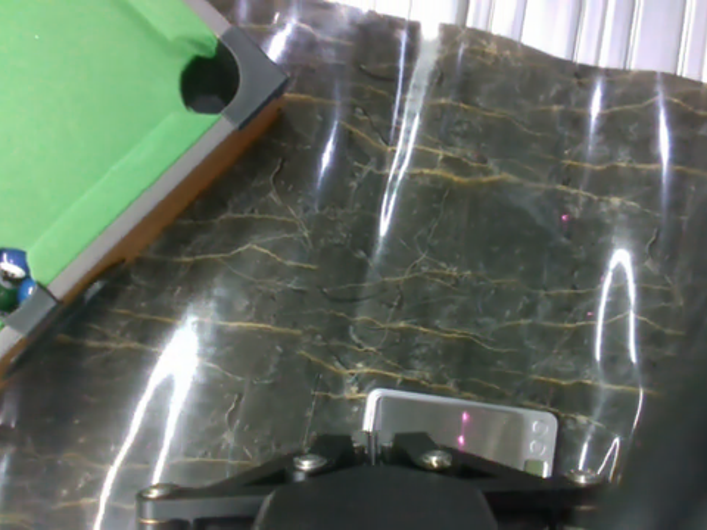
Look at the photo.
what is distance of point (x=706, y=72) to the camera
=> 18.1 inches.
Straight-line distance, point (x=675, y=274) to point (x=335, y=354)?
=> 9.3 inches.
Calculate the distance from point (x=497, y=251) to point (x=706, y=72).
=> 7.9 inches.
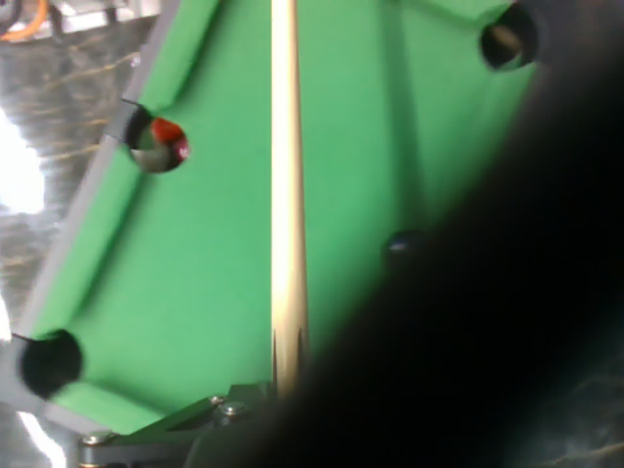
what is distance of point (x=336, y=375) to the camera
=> 13.4 inches.
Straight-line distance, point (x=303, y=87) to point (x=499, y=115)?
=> 4.8 inches.
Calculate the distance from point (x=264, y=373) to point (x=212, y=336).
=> 1.6 inches.
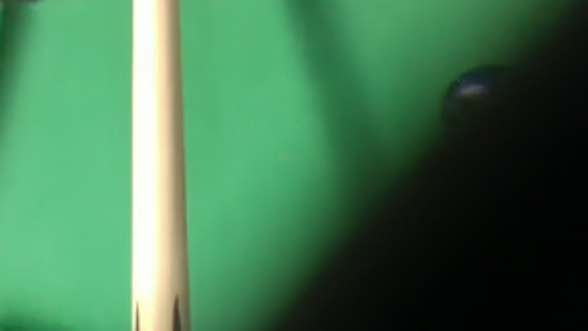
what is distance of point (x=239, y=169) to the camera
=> 13.1 inches.
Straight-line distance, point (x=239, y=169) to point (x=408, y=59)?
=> 2.8 inches.
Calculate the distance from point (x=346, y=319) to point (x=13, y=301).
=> 5.1 inches.
